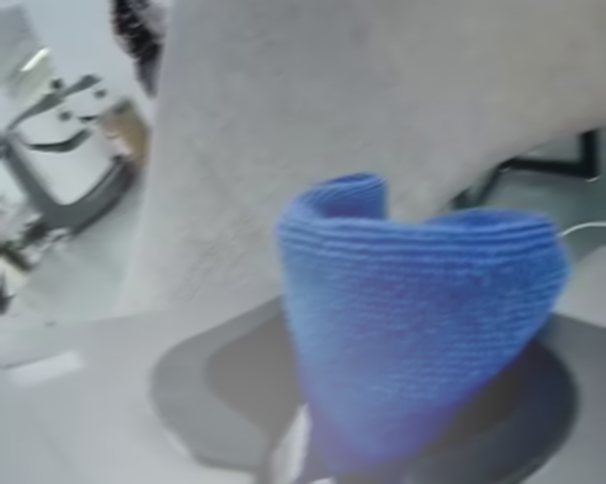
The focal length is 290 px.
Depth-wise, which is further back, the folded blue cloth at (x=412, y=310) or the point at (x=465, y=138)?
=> point at (x=465, y=138)
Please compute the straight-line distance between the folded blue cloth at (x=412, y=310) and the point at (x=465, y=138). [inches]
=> 7.3
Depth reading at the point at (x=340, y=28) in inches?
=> 6.0
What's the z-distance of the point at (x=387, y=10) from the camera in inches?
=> 5.8
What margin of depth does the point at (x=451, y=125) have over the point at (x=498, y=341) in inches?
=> 4.8
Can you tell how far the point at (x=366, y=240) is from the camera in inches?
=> 2.6
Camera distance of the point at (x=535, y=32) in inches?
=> 5.4
